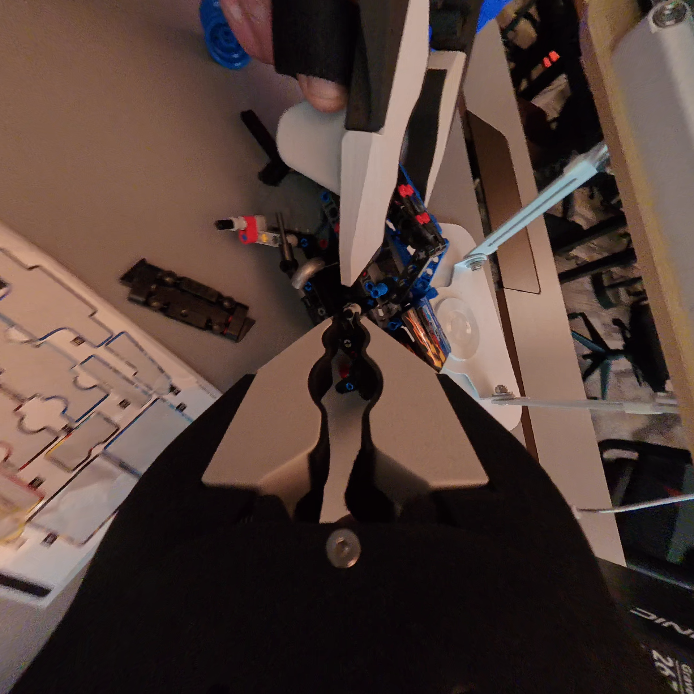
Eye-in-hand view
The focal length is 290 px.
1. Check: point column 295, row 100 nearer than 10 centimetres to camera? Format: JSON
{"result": false}
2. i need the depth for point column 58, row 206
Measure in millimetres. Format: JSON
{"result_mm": 146}
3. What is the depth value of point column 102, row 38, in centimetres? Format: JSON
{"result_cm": 17.1}
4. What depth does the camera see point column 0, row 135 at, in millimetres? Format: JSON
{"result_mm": 139}
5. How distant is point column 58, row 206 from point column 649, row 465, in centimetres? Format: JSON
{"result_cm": 138.1}
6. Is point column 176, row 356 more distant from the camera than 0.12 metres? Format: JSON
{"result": true}
